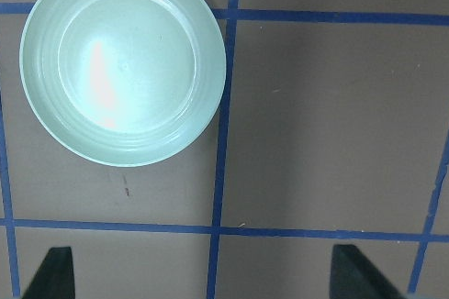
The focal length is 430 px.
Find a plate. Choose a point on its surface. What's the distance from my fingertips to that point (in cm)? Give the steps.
Where the fingertips would meet: at (201, 254), depth ≈ 15.9 cm
Plate: at (121, 59), depth ≈ 42.3 cm
Forward = object depth - fingertip depth = 42.3 - 15.9 = 26.4 cm
Right of the fingertips ≈ -6.0 cm
Down from the fingertips ≈ -12.8 cm
Straight-line distance = √(forward² + right² + down²) = √(26.4² + (-6.0)² + (-12.8)²) = 29.9 cm
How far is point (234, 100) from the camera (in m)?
0.44
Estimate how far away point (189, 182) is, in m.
0.47
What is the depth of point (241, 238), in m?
0.49
